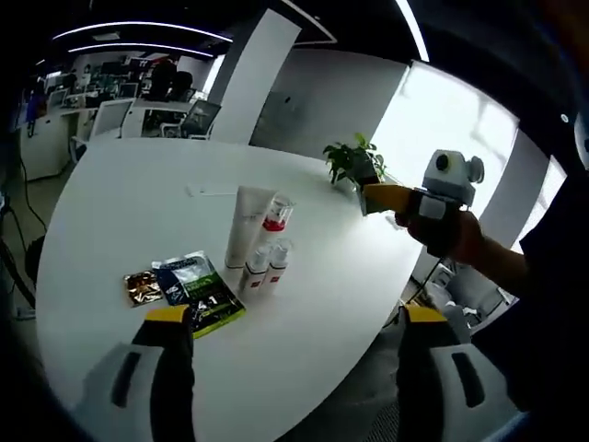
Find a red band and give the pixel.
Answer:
[274, 225]

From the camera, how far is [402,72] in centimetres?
183.8

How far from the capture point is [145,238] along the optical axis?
309mm

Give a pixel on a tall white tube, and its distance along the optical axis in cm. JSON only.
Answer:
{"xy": [249, 224], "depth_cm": 28.6}

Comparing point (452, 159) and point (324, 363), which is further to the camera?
point (324, 363)

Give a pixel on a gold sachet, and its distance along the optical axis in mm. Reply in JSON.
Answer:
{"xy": [142, 288], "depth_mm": 228}

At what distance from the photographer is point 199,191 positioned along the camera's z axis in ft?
1.749

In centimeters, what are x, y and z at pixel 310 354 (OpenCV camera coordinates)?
(2.1, 22.4, 27.2)

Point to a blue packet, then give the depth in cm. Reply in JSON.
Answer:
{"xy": [169, 274], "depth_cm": 27.8}

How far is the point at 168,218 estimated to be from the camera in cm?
38.7

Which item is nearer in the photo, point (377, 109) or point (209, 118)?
point (209, 118)

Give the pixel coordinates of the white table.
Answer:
(110, 212)

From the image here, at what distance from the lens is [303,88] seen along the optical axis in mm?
2863

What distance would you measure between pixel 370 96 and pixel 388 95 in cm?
28.0

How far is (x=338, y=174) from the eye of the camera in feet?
3.500

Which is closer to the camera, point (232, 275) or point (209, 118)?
point (232, 275)

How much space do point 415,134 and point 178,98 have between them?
13.217 feet

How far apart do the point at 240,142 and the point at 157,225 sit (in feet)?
9.496

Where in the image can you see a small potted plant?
(354, 164)

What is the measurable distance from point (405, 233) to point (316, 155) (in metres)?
2.238

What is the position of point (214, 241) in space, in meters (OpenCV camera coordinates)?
(-0.184, 0.046, 0.401)

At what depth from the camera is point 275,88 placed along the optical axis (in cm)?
321.2

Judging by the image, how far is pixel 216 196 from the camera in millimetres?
547
